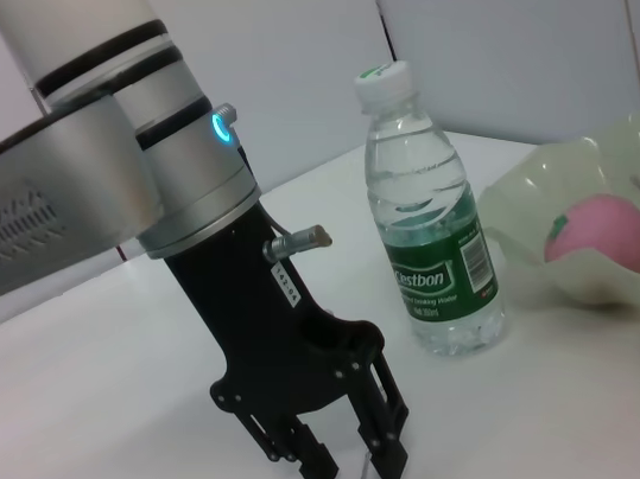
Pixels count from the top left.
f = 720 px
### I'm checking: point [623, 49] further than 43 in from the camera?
nope

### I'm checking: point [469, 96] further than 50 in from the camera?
nope

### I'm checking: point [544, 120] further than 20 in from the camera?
yep

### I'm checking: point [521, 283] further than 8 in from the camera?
yep

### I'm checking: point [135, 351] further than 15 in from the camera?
yep

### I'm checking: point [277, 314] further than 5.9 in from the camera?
yep

